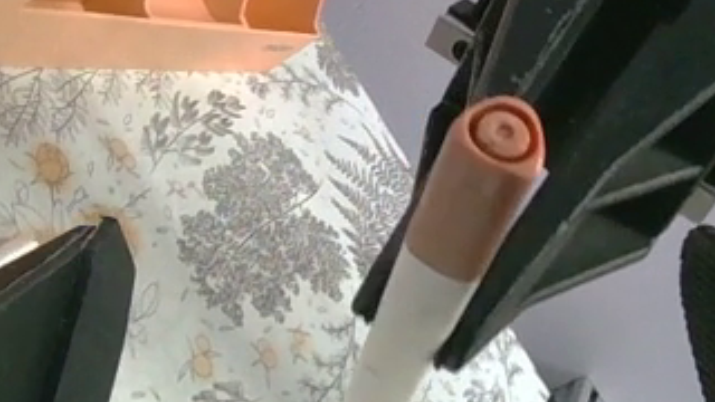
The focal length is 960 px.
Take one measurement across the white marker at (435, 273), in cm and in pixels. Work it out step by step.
Actual size ≈ 1.2 cm
Edge pixels: (400, 254), (473, 294)
Size in pixels = √((473 − 400)² + (294 − 254)²) = 83 px
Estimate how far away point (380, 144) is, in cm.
69.4
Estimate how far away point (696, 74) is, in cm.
17.4
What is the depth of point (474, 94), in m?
0.177
